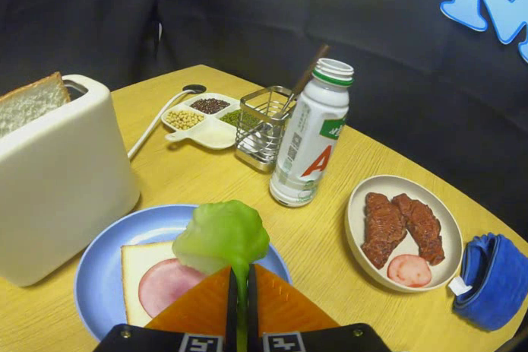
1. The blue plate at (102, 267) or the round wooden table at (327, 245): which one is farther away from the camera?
the round wooden table
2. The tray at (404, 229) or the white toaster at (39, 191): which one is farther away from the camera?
the tray
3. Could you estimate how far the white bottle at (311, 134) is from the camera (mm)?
240 mm
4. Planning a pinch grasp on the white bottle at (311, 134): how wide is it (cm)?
5.9 cm
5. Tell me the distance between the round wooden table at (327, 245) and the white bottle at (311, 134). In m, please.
0.147 m
